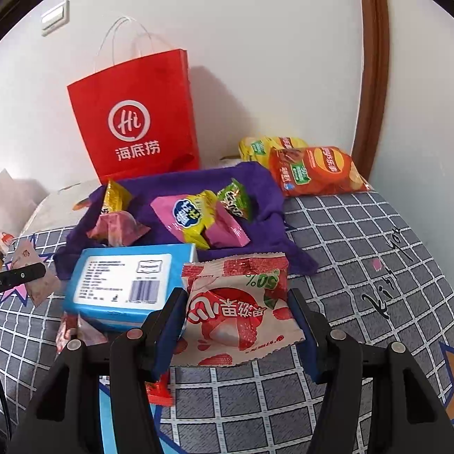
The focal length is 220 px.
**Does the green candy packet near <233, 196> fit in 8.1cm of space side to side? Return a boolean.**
True

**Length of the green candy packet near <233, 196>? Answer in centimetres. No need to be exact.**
6cm or so.

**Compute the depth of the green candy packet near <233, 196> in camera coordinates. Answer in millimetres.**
The depth is 311mm.

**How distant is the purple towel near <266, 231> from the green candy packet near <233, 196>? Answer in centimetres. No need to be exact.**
Straight line: 7cm.

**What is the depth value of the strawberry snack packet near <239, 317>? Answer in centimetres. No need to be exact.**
9cm from the camera.

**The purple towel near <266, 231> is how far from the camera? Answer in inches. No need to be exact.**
About 11in from the camera.

